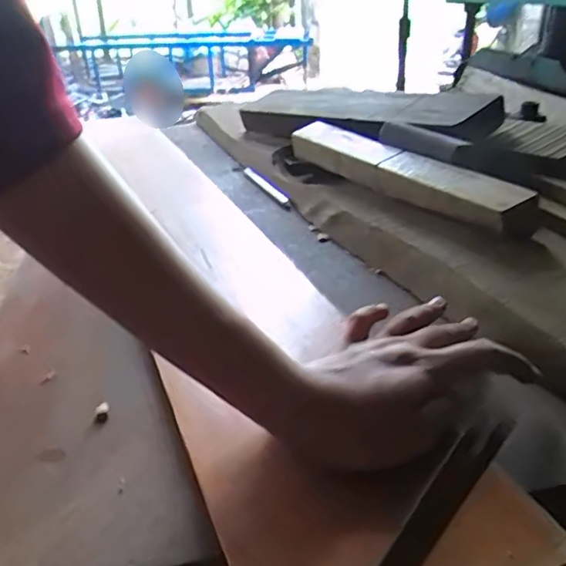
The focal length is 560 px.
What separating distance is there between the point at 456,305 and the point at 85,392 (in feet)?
0.817

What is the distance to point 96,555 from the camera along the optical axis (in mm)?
244

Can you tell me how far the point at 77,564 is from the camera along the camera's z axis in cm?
24.1

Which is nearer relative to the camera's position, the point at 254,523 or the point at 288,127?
the point at 254,523

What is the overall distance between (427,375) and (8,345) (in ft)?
0.945

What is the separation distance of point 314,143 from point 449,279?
0.913 ft

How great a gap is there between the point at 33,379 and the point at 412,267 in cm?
27.9

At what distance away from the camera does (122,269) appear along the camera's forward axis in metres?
0.254

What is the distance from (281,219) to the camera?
57.7cm

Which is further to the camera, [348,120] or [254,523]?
[348,120]

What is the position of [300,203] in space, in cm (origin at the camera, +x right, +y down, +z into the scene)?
(1.8, -8.4, 60.1)

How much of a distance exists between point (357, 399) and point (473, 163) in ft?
0.992

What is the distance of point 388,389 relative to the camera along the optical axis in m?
0.270

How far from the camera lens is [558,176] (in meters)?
0.507

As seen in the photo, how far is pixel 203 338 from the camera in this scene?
0.841 feet

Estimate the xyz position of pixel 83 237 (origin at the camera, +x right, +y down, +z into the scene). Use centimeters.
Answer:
(-9.0, -2.0, 25.4)

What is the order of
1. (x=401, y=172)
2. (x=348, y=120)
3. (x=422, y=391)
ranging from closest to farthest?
(x=422, y=391) < (x=401, y=172) < (x=348, y=120)

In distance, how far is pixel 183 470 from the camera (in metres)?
0.277

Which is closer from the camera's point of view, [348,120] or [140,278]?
[140,278]

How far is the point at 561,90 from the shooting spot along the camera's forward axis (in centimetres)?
76.0

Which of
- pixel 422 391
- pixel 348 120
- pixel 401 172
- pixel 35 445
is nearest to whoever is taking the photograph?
pixel 422 391

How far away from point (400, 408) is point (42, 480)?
0.183 meters

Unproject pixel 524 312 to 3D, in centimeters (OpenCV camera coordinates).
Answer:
(15.3, 1.9, 35.7)
